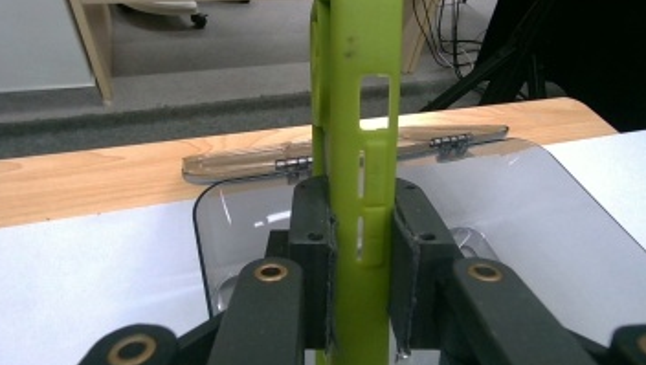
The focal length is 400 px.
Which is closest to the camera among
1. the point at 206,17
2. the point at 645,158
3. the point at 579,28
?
the point at 645,158

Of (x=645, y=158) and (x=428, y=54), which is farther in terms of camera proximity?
(x=428, y=54)

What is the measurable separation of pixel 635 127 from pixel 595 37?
0.323 meters

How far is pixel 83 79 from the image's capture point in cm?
127.8

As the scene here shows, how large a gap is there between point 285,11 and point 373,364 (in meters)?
2.070

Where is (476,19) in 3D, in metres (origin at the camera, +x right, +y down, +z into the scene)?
(0.772, -0.825, 2.026)

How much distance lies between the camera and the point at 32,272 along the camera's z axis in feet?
0.865

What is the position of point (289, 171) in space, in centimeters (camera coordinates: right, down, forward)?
(-1.9, -0.6, 22.6)

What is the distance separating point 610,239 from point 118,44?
177.8cm

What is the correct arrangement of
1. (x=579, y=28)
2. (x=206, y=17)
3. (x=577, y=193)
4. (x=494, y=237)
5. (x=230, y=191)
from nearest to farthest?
(x=230, y=191), (x=577, y=193), (x=494, y=237), (x=579, y=28), (x=206, y=17)

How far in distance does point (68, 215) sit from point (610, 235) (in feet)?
1.266

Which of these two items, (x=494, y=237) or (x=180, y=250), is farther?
(x=494, y=237)

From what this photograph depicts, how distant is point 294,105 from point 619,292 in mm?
1311

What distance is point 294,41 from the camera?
5.834 feet

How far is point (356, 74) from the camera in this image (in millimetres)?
84

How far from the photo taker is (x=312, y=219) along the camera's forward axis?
8.8 cm

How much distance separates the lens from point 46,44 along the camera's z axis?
1.155 metres

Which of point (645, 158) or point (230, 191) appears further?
point (645, 158)

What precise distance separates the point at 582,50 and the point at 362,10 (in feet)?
5.220

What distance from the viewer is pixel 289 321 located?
0.061 m

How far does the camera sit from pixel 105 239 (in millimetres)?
288

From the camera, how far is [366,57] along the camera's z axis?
84 mm

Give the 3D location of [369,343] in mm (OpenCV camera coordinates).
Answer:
(11, 39, 97)
